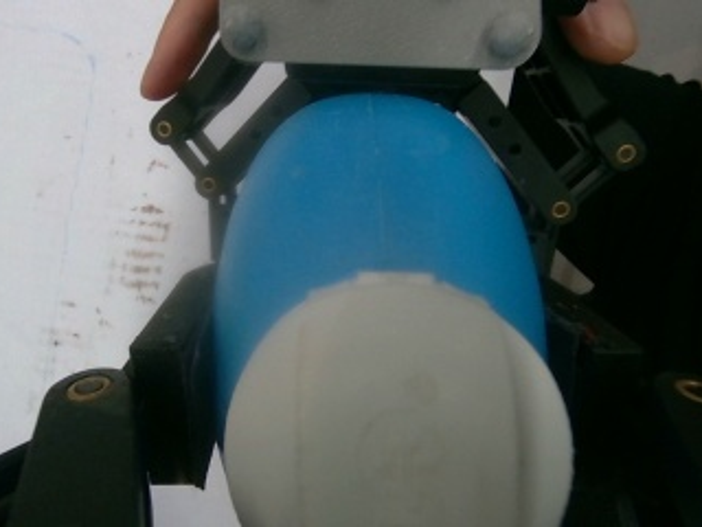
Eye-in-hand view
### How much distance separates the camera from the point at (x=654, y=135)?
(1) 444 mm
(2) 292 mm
(1)

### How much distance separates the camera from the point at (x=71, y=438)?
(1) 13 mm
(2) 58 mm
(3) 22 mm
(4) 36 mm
(2)

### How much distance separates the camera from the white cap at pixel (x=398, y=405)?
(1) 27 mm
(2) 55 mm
(2)

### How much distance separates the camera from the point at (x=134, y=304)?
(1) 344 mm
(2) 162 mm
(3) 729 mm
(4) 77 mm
(1)

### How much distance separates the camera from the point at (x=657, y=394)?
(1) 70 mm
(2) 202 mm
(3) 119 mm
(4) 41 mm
(1)

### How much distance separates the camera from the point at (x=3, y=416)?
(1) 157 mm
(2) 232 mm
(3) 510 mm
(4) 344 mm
(4)

